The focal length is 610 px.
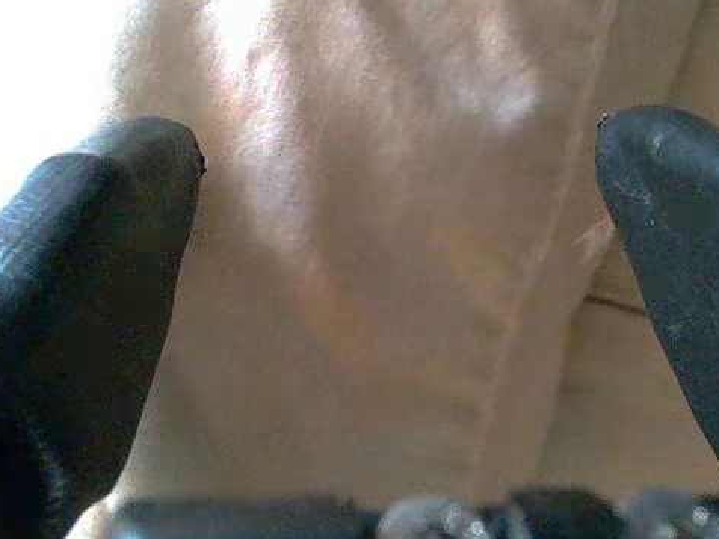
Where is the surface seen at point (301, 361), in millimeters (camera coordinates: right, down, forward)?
(-10, 16, 110)

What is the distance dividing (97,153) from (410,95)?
60mm

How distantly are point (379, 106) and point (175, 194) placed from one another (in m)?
0.042

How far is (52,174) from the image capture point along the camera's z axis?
7.0cm

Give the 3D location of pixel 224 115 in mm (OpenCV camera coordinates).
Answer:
(-24, -27, 108)

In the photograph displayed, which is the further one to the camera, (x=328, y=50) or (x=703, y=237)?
(x=328, y=50)

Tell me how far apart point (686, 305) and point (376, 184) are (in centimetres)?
5.9

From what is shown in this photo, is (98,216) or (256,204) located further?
(256,204)

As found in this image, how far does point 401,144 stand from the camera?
0.114 meters

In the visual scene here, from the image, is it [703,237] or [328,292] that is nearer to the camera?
[703,237]

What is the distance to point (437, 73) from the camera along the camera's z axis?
11.6cm

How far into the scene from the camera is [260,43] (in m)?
0.107

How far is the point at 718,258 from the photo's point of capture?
66 mm

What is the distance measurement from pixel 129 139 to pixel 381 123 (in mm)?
47

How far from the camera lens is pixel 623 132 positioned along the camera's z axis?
86mm

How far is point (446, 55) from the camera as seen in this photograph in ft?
0.381

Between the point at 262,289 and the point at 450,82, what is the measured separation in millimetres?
54

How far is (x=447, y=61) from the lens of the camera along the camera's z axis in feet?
0.381

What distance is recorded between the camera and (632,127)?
0.278 ft

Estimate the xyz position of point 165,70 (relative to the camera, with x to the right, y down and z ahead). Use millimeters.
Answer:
(-34, -35, 107)
